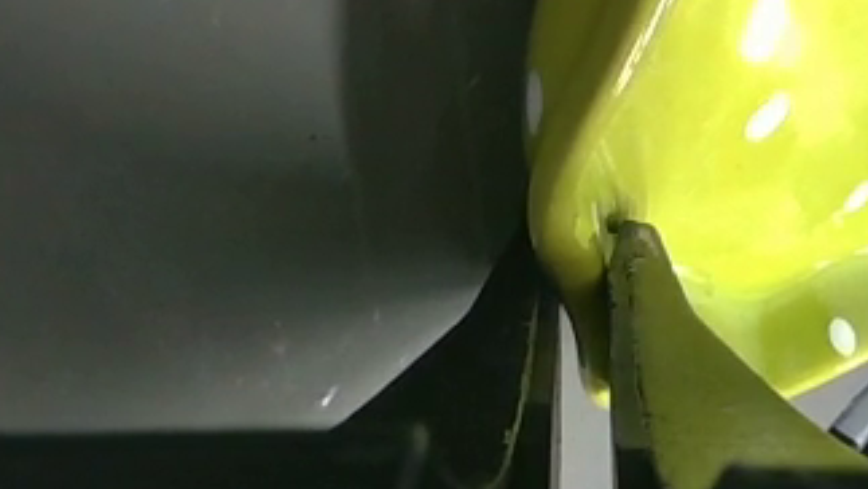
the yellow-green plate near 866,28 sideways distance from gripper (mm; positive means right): 43
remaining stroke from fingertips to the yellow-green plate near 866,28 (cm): 3.3
